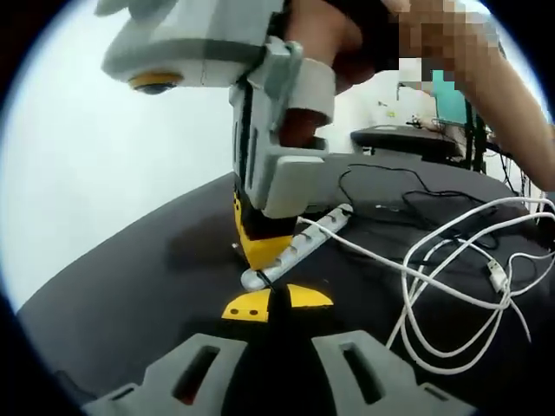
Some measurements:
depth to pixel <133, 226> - 24.9 cm
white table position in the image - white table not visible
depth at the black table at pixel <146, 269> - 14.7 cm
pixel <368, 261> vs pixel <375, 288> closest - pixel <375, 288>
